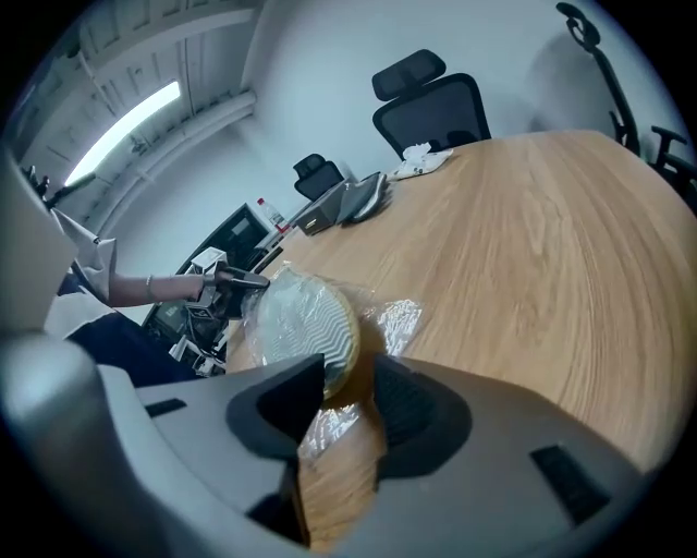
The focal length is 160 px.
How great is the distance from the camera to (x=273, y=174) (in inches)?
91.04

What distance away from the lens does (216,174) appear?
6.243ft

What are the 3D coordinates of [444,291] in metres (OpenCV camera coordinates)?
(0.077, 0.011, 0.119)

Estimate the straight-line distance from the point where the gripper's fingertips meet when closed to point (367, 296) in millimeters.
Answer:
75

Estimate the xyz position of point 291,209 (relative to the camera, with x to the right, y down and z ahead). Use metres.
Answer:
(-0.955, -1.157, 2.622)

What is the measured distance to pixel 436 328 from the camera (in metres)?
0.104

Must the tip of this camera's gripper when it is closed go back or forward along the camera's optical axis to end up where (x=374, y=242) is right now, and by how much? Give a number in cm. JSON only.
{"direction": "forward", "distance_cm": 13.5}

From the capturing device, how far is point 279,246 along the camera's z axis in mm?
656

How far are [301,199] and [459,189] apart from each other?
2.589 metres

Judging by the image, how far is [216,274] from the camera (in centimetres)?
29.7

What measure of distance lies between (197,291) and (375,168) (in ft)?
5.650

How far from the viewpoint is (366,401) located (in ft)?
0.311

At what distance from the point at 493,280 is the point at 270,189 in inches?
119.52

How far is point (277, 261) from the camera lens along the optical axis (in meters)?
0.560

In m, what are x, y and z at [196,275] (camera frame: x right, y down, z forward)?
(-0.330, -0.005, 0.287)

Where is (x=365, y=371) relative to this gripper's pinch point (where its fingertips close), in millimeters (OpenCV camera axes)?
(22, 22, 15)

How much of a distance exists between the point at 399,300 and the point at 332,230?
1.038ft

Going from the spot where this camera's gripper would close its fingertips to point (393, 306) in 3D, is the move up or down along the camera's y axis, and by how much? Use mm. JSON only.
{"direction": "up", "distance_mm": 27}

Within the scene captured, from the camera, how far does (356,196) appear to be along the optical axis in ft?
1.209

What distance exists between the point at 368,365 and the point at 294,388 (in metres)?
0.067

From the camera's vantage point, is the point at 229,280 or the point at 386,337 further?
the point at 229,280

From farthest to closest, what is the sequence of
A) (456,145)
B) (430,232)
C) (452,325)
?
(456,145) → (430,232) → (452,325)

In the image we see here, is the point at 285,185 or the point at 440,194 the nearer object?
the point at 440,194

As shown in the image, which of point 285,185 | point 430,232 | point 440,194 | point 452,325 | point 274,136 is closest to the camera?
point 452,325

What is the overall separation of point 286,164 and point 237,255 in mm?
1633

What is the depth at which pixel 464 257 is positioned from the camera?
0.128 m

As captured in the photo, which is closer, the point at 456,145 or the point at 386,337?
the point at 386,337
